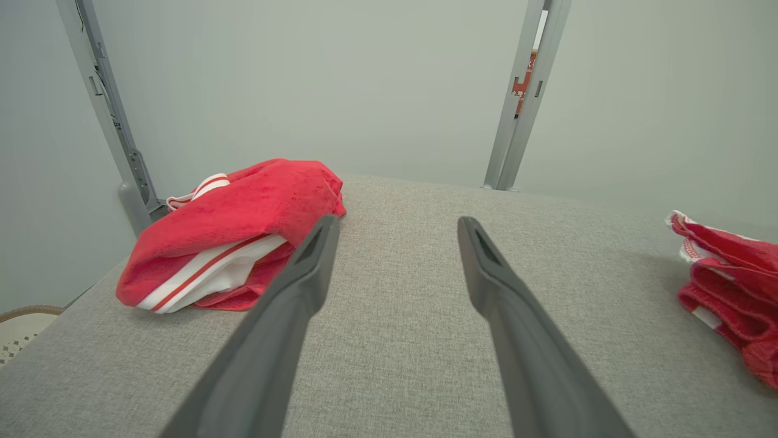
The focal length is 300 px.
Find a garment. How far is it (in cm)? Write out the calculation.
Location: (211, 253)
Edge pixels: (151, 310), (301, 161)
Size in pixels = sqrt((301 - 151)^2 + (310 - 161)^2) = 211 px
Physical size ≈ 16.3 cm
Distance from the camera = focal length * physical size / size in pixels = 300 * 16.3 / 211 = 23.2 cm
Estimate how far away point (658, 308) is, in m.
0.254
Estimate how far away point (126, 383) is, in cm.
18.5
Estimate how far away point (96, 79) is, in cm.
53.7
